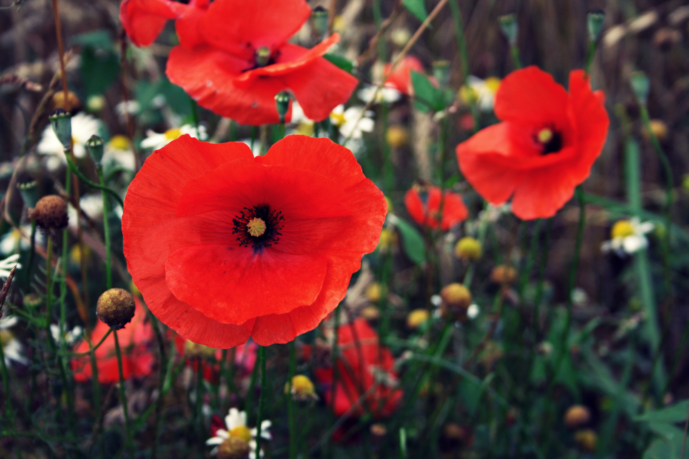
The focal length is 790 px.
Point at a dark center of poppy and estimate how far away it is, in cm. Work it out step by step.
Location: (257, 227)
Endpoints: (232, 233), (284, 219)
Size in pixels = sqrt((284 - 232)^2 + (233 - 219)^2) = 54 px
Actual size: about 1.5 cm
Depth = focal length * actual size / size in pixels = 790 * 1.5 / 54 = 21.9 cm
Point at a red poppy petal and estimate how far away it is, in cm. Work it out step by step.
Location: (220, 86)
Endpoints: (168, 55), (288, 119)
Size in pixels = sqrt((288 - 168)^2 + (119 - 55)^2) = 136 px
Actual size: about 3.9 cm
Depth = focal length * actual size / size in pixels = 790 * 3.9 / 136 = 22.7 cm
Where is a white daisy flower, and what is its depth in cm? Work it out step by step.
Location: (172, 135)
Endpoints: (141, 142), (205, 129)
Size in pixels = sqrt((205 - 141)^2 + (142 - 129)^2) = 65 px
Actual size: about 2.5 cm
Depth = focal length * actual size / size in pixels = 790 * 2.5 / 65 = 30.4 cm
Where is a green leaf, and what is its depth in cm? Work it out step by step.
Location: (411, 242)
Endpoints: (396, 217), (422, 262)
Size in pixels = sqrt((422 - 396)^2 + (262 - 217)^2) = 52 px
Actual size: about 1.7 cm
Depth = focal length * actual size / size in pixels = 790 * 1.7 / 52 = 25.8 cm
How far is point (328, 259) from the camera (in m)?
0.211
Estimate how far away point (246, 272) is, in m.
0.216
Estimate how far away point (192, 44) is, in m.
0.238
